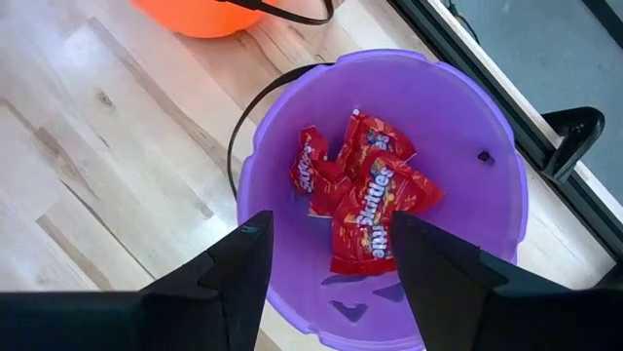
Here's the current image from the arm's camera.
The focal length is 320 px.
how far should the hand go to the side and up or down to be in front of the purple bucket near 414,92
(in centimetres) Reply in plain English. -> Just 6.0 cm to the right and 3.2 cm up.
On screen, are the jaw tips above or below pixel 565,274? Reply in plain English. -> The jaw tips appear above pixel 565,274 in the 2D image.
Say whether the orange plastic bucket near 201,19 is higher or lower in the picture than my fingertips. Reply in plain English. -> In the picture, the orange plastic bucket near 201,19 appears higher than the fingertips.
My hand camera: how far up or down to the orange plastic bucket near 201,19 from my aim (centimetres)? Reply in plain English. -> 8.2 cm up in the wrist view.
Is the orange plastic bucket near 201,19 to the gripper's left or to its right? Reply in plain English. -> Looks like left.
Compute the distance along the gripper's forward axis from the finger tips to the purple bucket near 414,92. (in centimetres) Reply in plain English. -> Approximately 12.5 cm.
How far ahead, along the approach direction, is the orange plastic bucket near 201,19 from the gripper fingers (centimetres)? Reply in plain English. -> Roughly 17.9 cm ahead of the tips.
